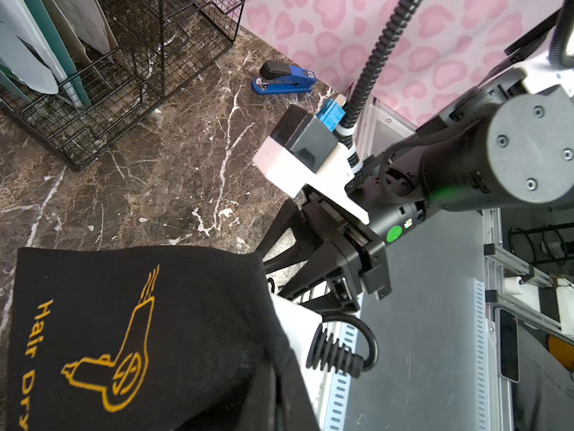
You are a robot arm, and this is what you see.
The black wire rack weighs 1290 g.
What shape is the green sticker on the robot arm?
Round
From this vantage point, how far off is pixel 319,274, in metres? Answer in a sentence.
Pixel 319,274 is at a depth of 0.178 metres.
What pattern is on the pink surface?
It has darker pink animal-print spots on a paler pink background.
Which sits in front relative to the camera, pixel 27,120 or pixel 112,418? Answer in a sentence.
Of pixel 27,120 and pixel 112,418, the lower depth value goes to pixel 112,418.
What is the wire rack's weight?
The wire rack weighs 1290 g.
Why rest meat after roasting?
Resting lets the juices settle back through the meat, so it stays moist when cut.
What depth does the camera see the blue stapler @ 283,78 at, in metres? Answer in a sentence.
The photo places the blue stapler @ 283,78 at a depth of 0.540 metres.
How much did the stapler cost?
Can't tell from the photo.
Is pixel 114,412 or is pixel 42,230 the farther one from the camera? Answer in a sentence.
Depth comparison of pixel 114,412 and pixel 42,230: the farther is pixel 42,230.
